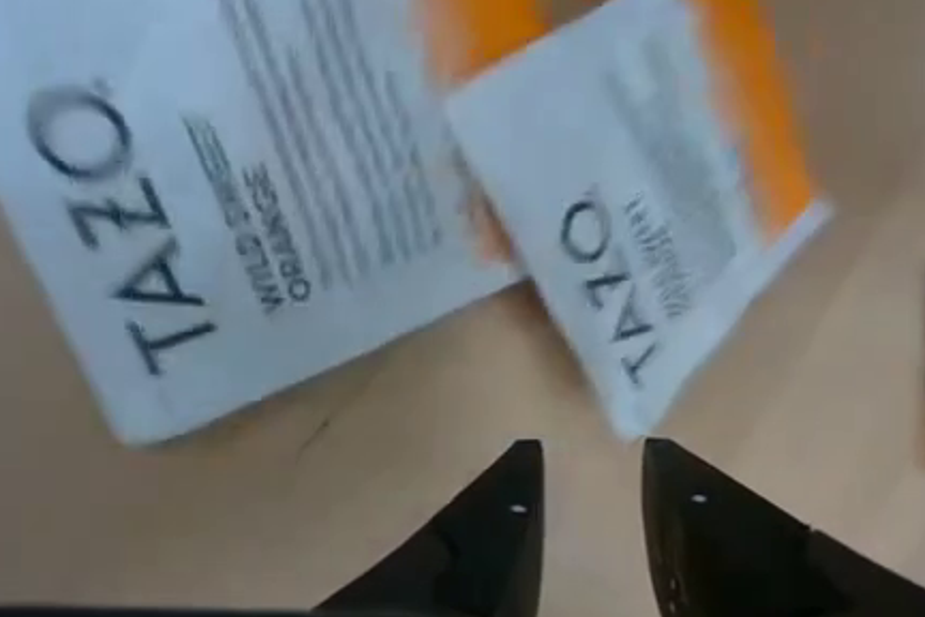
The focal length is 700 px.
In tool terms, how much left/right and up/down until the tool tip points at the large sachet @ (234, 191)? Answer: 4.7 centimeters to the left and 4.3 centimeters up
